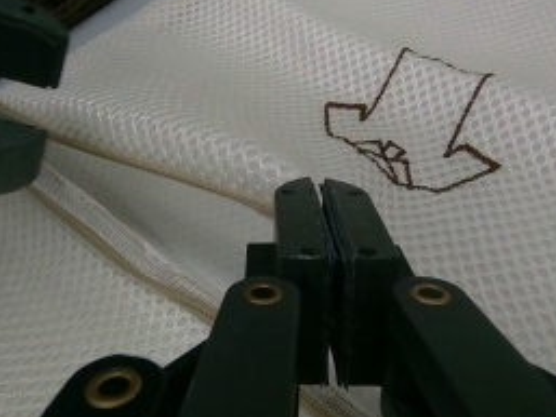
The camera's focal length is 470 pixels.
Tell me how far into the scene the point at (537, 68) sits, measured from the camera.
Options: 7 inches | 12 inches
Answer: 7 inches
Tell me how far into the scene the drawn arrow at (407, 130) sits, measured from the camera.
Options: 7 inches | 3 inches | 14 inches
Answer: 7 inches
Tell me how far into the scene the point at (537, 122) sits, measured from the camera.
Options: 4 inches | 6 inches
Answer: 6 inches
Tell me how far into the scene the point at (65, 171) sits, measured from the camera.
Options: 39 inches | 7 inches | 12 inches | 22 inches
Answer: 7 inches
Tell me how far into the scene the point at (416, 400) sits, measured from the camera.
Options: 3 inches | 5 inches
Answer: 3 inches
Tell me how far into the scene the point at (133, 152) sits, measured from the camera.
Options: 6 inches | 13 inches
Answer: 6 inches
